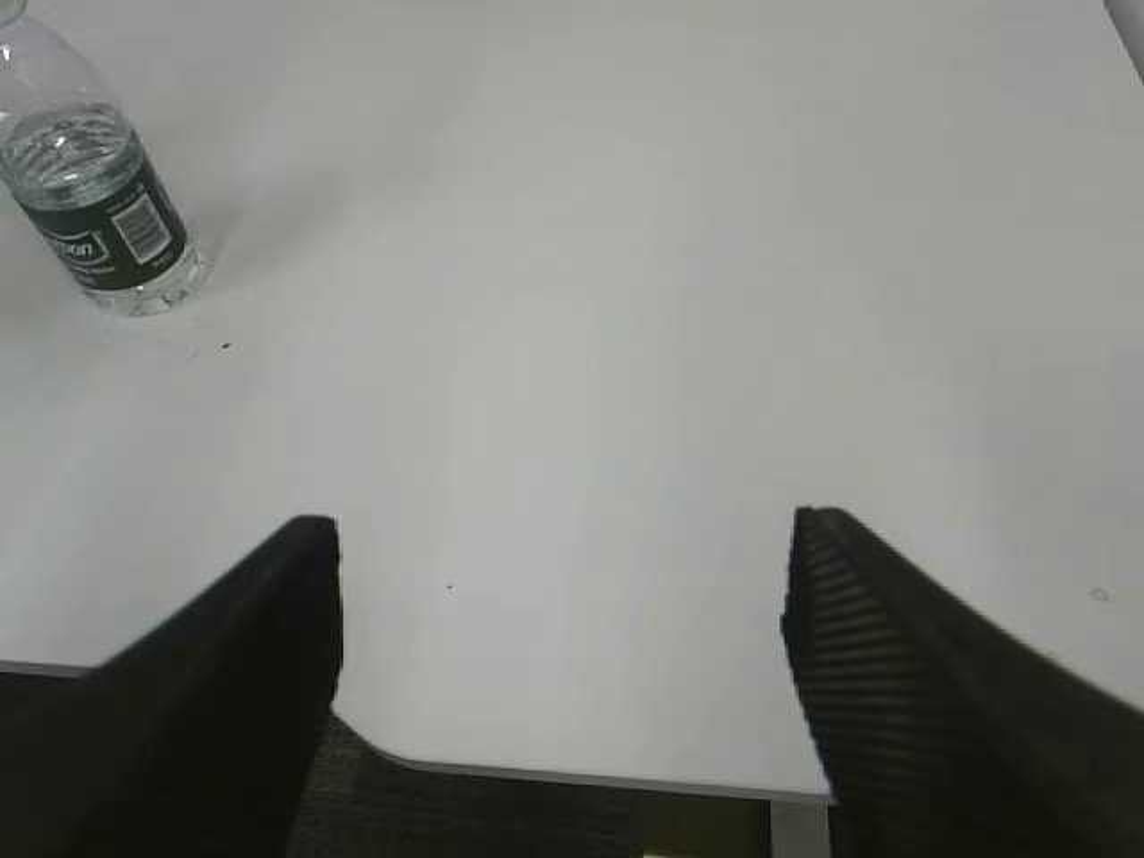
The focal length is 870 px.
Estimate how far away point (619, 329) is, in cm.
44.5
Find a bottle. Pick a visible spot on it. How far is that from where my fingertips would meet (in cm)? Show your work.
Where the fingertips would meet: at (567, 580), depth ≈ 12.1 cm
Bottle: at (97, 188), depth ≈ 39.5 cm
Forward = object depth - fingertip depth = 39.5 - 12.1 = 27.4 cm
Right of the fingertips ≈ -21.3 cm
Down from the fingertips ≈ -11.8 cm
Distance = sqrt(forward^2 + right^2 + down^2) = sqrt(27.4^2 + (-21.3)^2 + (-11.8)^2) = 36.7 cm
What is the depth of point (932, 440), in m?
0.404
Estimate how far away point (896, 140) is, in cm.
52.5
